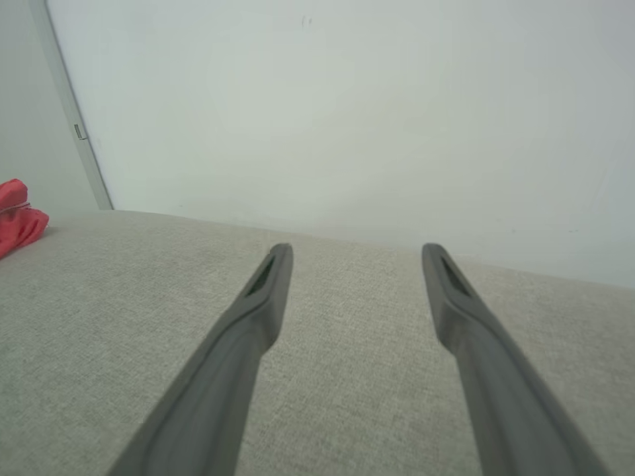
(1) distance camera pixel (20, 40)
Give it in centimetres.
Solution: About 70.4cm
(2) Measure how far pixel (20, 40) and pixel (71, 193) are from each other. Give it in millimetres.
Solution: About 340mm
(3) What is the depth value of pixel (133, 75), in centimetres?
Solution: About 68.7cm
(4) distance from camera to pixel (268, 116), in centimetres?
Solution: About 56.1cm
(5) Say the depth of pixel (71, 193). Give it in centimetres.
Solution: About 84.1cm
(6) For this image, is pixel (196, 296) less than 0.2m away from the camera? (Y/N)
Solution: N
